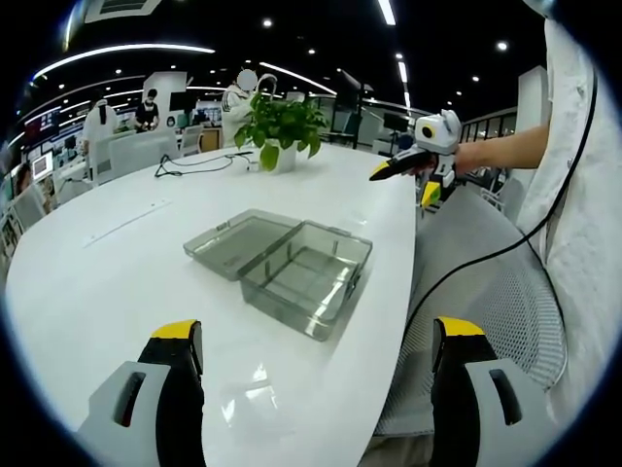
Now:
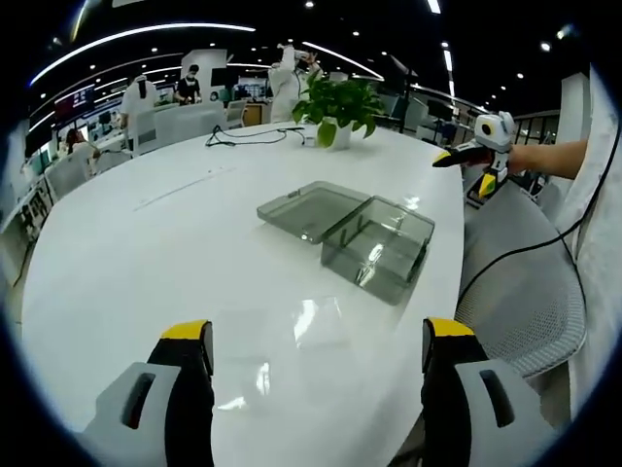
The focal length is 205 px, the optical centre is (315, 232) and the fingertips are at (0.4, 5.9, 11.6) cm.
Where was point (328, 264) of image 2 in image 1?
[252, 301]
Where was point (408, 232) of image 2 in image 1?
[344, 256]
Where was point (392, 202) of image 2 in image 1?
[324, 226]
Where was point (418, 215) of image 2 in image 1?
[354, 237]
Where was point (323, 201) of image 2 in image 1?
[253, 231]
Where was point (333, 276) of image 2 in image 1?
[256, 314]
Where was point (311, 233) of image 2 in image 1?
[232, 270]
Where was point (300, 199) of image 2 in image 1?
[230, 231]
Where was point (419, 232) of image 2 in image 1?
[354, 255]
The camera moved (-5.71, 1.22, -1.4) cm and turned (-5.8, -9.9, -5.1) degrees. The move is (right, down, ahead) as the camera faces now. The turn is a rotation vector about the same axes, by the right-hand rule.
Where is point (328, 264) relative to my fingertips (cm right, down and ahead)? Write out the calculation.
In image 1: (252, 301)
Lens distortion: too large to triangulate
Depth: about 24.7 cm
Right of the camera = (x - centre x) * depth / focal length = (328 - 315) * 24.7 / 205 = 1.6 cm
Down from the camera = (y - centre y) * depth / focal length = (264 - 232) * 24.7 / 205 = 3.9 cm
From the fingertips = (right, down, depth) - fingertips = (1.6, 3.9, 24.7) - (0.4, 5.9, 11.6) = (1.2, -2.0, 13.1) cm
Would closing now pinch that exact spot? no
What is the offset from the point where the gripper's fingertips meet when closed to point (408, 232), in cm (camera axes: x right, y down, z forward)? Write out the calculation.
In image 1: (344, 256)
Lens distortion: too large to triangulate
Depth: about 31.8 cm
Right of the camera: about 15.5 cm
Down from the camera: about -0.1 cm
From the fingertips = (right, down, depth) - fingertips = (15.5, -0.1, 31.8) - (0.4, 5.9, 11.6) = (15.1, -6.0, 20.2) cm
Would closing now pinch that exact spot? no
